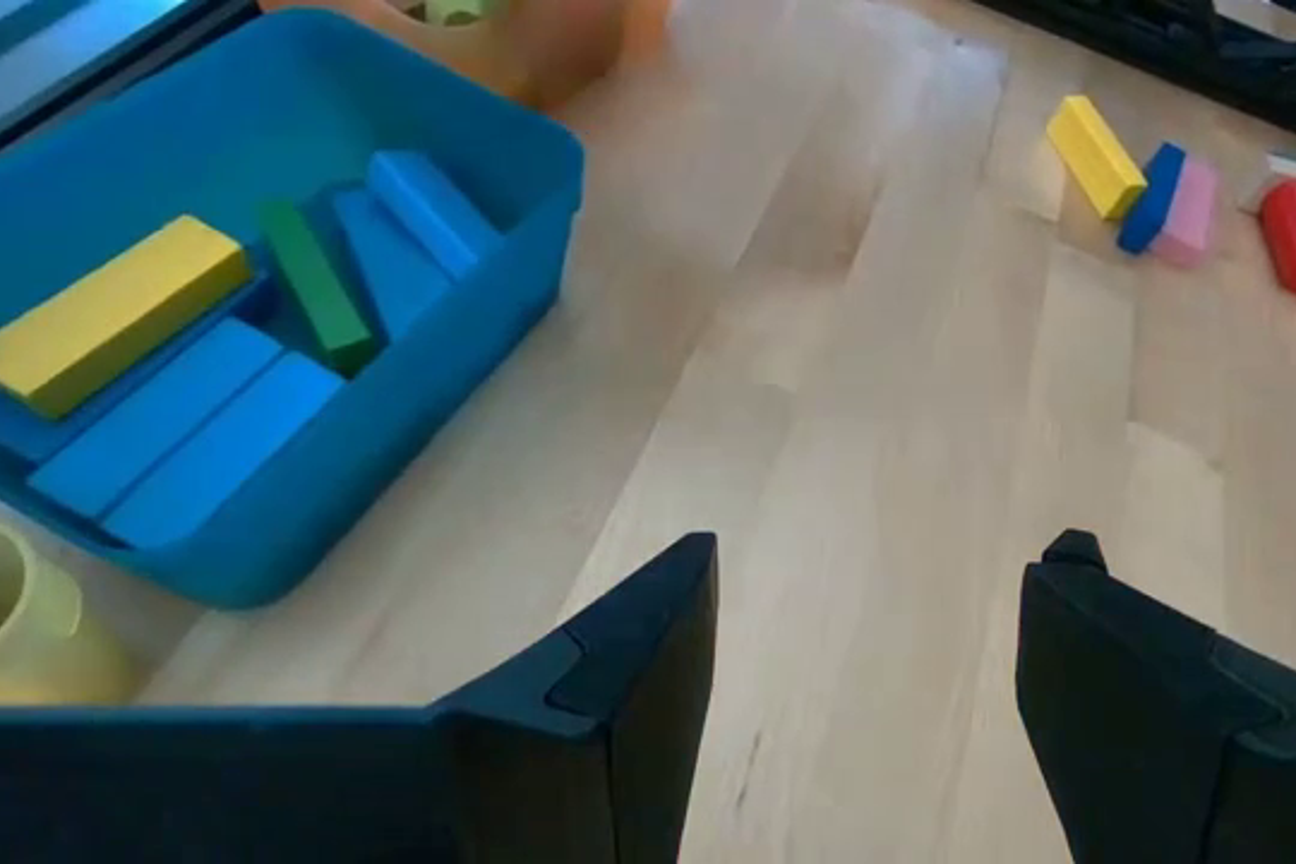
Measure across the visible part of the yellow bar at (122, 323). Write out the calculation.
Real span ≈ 3.0 cm
Opposite edges: (90, 273), (143, 356)
Apparent span = √((143 - 90)² + (356 - 273)²) = 98 px
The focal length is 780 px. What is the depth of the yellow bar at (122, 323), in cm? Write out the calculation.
Distance = focal length · real span / apparent span = 780 · 3.0 / 98 = 23.9 cm
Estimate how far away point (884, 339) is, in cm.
34.0
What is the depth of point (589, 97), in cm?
38.3
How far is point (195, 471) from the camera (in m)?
0.23
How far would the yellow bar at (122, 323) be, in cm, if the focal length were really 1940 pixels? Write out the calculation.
Distance = focal length · real span / apparent span = 1940 · 3.0 / 98 = 59.4 cm
